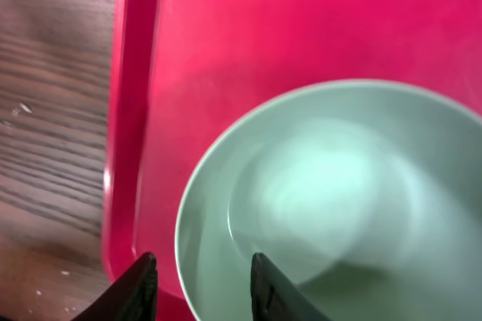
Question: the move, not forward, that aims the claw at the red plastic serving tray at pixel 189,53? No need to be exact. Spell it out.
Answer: left: one centimetre, up: six centimetres

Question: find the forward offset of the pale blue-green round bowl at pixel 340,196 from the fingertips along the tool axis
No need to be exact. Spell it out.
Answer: five centimetres

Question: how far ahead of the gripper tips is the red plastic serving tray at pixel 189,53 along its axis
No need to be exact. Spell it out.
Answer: eight centimetres

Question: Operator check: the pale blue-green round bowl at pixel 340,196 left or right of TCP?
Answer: right

